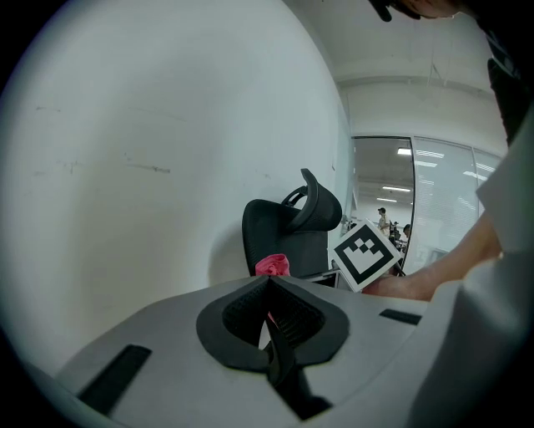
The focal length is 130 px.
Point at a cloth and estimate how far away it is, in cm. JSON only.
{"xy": [273, 267], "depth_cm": 21.7}
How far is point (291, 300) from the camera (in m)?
0.075
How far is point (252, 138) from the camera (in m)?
0.317
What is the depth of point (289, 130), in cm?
43.8
